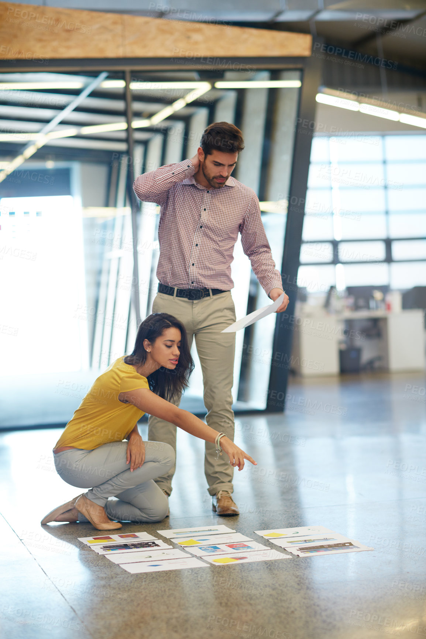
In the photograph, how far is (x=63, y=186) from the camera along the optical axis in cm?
515

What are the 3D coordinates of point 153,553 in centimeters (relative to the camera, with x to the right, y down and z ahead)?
(-20, 80, 220)

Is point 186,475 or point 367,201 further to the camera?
point 367,201

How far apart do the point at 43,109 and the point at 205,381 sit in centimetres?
318

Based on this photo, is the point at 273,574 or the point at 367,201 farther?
the point at 367,201

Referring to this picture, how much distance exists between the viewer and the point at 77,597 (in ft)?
6.01

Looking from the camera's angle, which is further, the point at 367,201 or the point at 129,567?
the point at 367,201

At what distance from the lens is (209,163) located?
2.64m

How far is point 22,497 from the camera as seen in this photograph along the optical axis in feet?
10.1

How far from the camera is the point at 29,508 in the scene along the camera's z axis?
114 inches

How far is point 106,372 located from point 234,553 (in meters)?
0.82

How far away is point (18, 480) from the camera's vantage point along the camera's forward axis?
344 cm

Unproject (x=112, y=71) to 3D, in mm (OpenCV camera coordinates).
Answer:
(-788, -1942, 5066)

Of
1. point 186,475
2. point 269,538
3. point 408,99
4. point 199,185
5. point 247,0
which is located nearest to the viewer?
point 269,538

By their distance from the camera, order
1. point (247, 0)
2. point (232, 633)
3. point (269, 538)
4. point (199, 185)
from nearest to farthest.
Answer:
point (232, 633), point (269, 538), point (199, 185), point (247, 0)

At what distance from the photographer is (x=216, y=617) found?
5.53 feet

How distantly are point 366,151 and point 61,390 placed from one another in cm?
943

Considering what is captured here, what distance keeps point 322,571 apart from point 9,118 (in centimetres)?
426

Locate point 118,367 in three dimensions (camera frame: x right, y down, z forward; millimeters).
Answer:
(-360, 182, 2467)

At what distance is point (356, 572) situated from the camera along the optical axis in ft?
6.57

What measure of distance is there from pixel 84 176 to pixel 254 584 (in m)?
3.97

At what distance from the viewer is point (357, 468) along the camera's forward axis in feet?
11.7

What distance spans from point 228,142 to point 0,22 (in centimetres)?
311
